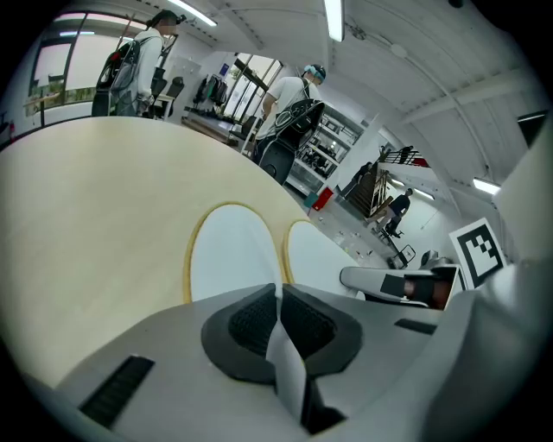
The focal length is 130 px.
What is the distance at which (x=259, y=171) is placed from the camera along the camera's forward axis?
423 mm

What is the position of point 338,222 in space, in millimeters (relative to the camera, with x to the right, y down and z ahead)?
(1394, 51, 2868)

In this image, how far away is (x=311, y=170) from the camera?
256.3 cm

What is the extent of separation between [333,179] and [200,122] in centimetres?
404.1

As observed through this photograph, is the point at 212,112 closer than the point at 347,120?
No

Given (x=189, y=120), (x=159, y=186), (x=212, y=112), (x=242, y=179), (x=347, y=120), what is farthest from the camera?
(x=212, y=112)

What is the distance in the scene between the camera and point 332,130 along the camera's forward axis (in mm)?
2061

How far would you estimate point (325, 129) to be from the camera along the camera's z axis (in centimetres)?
207.3

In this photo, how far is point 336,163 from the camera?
2292 millimetres

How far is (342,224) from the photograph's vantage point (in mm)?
2946

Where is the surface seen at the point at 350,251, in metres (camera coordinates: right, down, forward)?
(1.304, 0.571, 2.150)

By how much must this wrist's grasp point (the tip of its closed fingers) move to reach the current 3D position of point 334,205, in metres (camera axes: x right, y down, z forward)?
(1.656, -0.497, 3.531)

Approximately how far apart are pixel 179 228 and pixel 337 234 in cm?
257.9

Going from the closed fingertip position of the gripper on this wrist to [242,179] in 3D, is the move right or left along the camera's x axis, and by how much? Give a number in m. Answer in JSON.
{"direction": "left", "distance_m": 0.099}

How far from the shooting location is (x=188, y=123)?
110.79 inches

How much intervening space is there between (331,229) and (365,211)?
10.992ft

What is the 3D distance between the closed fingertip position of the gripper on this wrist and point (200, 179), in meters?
0.239

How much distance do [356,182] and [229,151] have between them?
4.803 metres

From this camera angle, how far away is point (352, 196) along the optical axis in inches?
183.58

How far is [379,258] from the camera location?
271.3cm

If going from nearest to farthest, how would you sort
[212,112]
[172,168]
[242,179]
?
1. [172,168]
2. [242,179]
3. [212,112]

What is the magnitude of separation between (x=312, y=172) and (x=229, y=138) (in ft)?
7.276

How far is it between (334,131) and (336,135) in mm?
134

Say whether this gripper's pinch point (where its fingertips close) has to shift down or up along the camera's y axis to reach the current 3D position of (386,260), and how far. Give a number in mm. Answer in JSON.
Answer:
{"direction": "down", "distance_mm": 1043}

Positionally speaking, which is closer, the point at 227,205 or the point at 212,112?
the point at 227,205

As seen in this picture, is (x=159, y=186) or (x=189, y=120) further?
(x=189, y=120)

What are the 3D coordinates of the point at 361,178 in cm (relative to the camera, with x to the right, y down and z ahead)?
(288.3, -145.0, 395.6)
